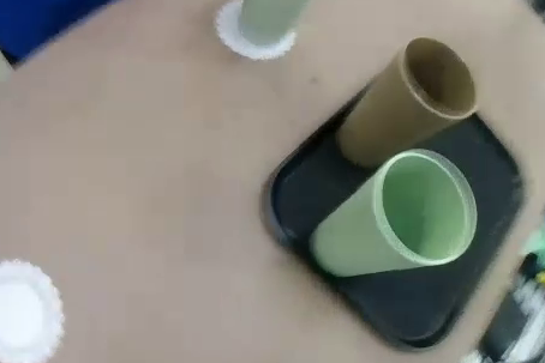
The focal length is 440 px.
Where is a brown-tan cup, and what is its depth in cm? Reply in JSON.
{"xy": [373, 135], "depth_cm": 41.3}
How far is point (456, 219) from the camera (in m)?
0.330
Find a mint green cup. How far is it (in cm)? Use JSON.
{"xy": [411, 217], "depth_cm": 37.4}
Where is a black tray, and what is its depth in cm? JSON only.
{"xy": [411, 307], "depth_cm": 46.8}
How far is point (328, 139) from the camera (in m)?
0.461
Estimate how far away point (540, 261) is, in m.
0.739
